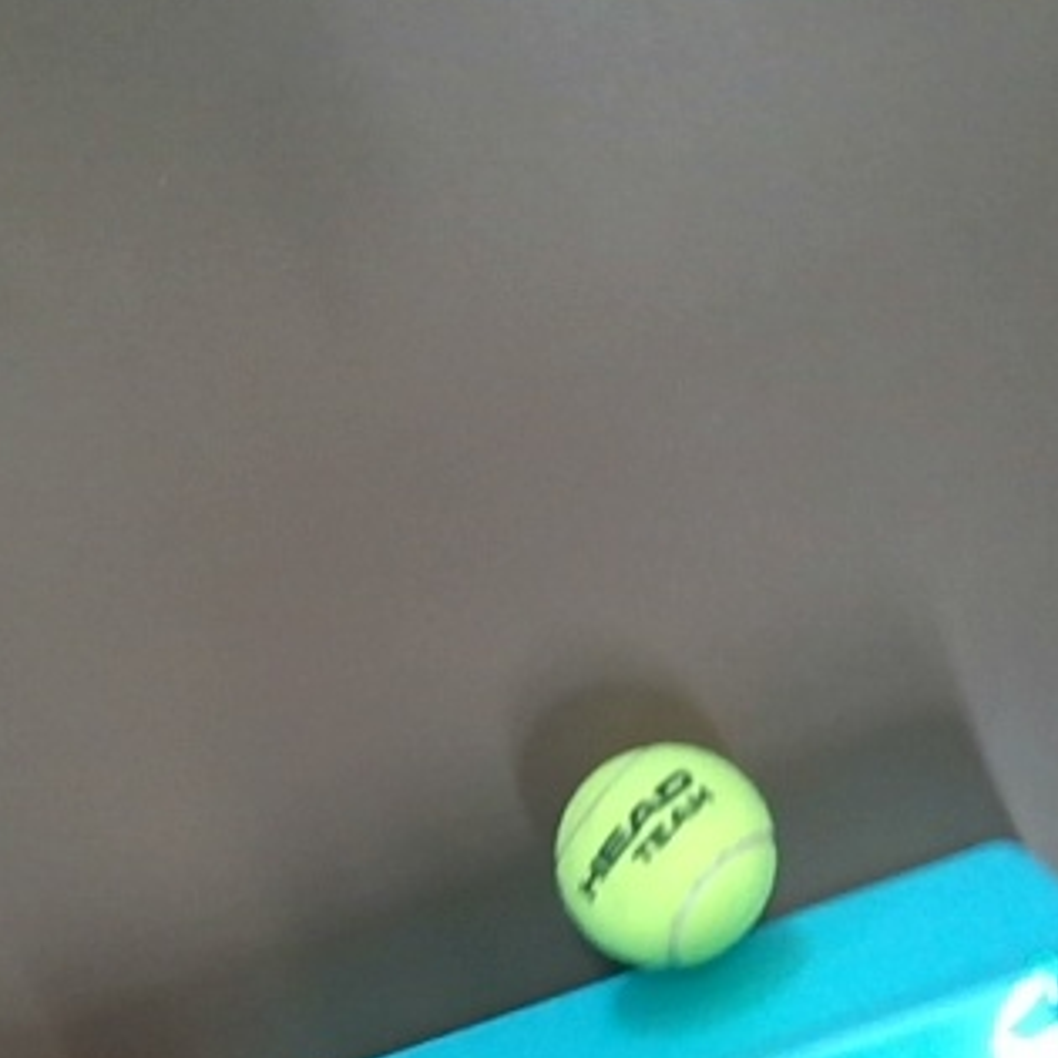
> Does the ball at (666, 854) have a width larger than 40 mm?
yes
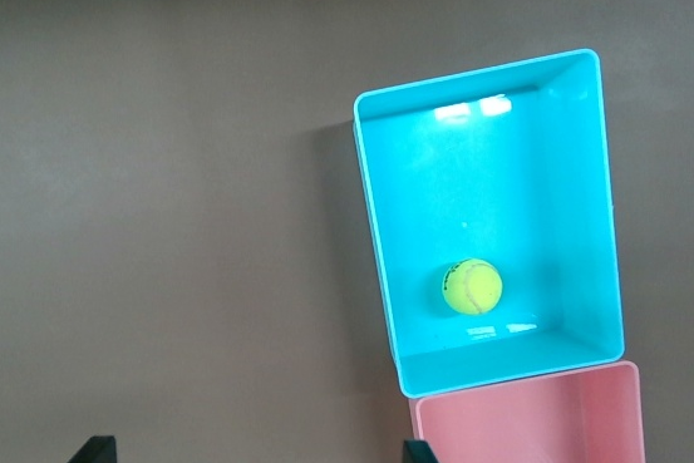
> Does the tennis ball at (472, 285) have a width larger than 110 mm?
no
